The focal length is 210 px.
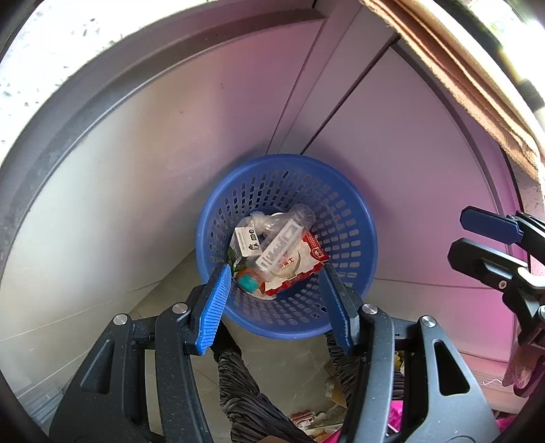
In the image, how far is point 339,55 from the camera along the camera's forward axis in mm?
164

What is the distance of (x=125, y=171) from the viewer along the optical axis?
4.09 inches

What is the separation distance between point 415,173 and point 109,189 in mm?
288

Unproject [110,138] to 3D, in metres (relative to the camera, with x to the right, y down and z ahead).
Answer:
(-0.081, -0.038, 0.075)

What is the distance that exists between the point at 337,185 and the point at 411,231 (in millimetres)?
136

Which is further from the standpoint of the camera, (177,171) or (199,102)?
(177,171)

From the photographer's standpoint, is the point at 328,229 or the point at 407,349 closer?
the point at 407,349

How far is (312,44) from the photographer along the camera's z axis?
13.2cm

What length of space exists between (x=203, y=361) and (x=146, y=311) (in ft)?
0.88

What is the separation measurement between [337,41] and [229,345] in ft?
2.53

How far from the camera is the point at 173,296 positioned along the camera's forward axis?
2.035 feet

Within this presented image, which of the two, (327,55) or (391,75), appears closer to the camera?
(391,75)

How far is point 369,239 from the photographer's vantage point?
0.27m

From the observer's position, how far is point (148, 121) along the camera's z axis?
90 millimetres

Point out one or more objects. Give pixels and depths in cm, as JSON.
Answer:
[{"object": "floor", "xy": [295, 375], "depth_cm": 65.1}, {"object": "plastic bottle", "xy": [284, 238], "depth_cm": 36.0}, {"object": "blue basket", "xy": [358, 217], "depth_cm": 27.8}]

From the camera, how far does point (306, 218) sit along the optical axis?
0.36 meters

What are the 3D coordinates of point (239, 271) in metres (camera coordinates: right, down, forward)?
(-0.059, 0.097, 0.357)

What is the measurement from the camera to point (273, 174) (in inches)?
11.83
